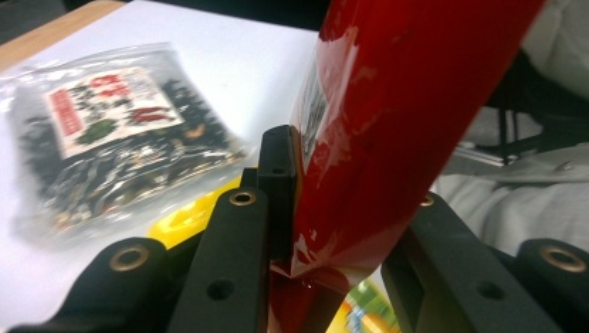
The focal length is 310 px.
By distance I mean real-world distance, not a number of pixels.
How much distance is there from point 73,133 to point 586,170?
1.668ft

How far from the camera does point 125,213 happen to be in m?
0.238

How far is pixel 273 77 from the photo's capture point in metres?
0.401

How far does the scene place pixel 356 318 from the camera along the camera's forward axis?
0.629 ft

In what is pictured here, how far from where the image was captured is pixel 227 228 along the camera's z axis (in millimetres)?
67

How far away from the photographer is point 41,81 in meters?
0.318

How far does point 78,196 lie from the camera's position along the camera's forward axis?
228 mm

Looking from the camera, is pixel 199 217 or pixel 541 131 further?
pixel 541 131

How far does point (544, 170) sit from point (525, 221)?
95 mm

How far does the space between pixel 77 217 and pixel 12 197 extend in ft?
0.248

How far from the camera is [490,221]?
322 mm

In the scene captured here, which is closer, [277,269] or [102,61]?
[277,269]

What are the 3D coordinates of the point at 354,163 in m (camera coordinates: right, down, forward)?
(0.011, -0.001, 0.056)

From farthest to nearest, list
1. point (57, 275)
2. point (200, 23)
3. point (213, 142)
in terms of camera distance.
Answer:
point (200, 23)
point (213, 142)
point (57, 275)

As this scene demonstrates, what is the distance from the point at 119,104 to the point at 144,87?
3.7 cm

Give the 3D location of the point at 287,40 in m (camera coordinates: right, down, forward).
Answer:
(-0.011, -0.195, 0.474)

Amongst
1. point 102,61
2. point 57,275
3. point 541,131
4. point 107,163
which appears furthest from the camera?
point 541,131

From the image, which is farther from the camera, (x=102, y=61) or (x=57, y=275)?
(x=102, y=61)

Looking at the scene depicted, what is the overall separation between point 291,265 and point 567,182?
0.378m

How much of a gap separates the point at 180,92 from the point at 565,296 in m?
0.337

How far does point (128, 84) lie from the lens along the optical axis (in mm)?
321

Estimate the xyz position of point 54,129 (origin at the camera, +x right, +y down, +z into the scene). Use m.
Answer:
(-0.216, -0.033, 0.273)

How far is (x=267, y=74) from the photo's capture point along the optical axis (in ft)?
1.328
